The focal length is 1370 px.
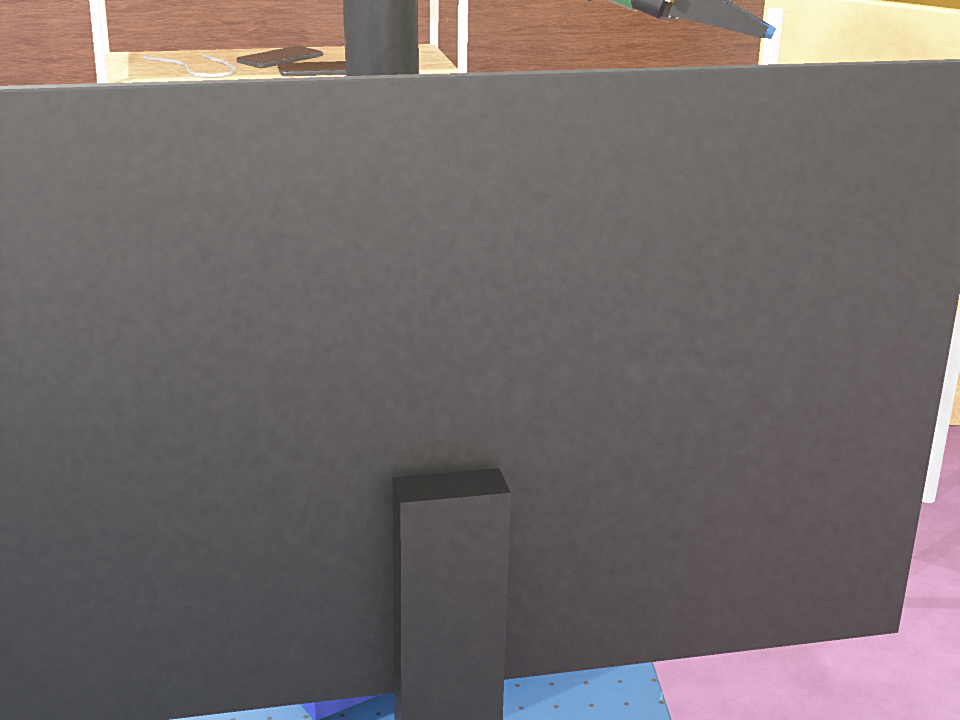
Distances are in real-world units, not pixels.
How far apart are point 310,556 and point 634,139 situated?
26.4 centimetres

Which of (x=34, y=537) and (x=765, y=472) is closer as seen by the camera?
(x=34, y=537)

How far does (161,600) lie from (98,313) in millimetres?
159

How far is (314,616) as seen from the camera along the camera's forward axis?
28.08 inches

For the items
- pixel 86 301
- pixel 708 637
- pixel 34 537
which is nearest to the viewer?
pixel 86 301

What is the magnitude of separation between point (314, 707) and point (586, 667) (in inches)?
9.84

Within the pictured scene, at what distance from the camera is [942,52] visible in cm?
216.3

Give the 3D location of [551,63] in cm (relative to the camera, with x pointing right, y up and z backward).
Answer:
(19.6, 81.1, -374.3)

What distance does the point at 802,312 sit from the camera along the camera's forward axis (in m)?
0.699

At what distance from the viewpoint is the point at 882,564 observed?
0.780 metres

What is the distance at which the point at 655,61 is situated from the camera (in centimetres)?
380.9

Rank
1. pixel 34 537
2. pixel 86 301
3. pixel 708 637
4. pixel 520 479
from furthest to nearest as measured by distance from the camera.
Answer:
pixel 708 637
pixel 520 479
pixel 34 537
pixel 86 301

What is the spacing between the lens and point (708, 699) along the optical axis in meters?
1.927

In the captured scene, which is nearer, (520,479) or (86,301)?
(86,301)

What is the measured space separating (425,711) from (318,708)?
0.235 meters

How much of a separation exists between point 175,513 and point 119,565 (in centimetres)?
3.9

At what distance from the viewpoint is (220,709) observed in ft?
2.379

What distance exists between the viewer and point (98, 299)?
61.7 cm

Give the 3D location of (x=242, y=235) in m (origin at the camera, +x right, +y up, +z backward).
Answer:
(-0.107, 0.056, -0.619)

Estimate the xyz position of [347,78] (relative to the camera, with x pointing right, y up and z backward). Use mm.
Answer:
(-58, 124, -602)

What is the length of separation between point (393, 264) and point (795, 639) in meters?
0.338

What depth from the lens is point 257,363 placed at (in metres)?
0.647
